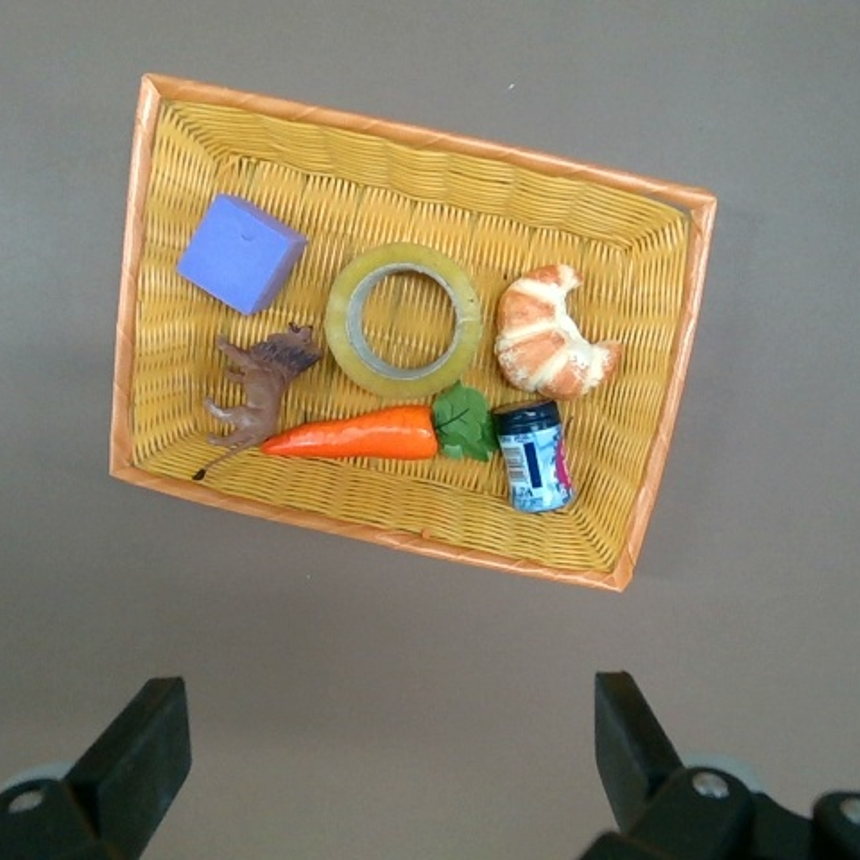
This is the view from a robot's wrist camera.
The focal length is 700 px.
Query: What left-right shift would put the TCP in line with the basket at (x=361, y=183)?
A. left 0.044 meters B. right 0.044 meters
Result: A
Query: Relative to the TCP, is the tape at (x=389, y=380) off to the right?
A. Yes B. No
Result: B
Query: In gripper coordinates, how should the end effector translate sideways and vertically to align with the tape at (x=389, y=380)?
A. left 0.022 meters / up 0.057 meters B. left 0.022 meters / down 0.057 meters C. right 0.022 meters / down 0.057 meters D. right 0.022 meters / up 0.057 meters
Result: A
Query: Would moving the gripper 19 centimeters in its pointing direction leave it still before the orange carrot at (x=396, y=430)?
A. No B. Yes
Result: B
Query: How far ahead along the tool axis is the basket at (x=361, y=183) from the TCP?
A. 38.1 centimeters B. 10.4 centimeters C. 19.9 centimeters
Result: A
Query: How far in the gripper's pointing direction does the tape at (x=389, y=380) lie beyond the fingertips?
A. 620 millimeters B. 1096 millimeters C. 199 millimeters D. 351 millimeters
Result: D
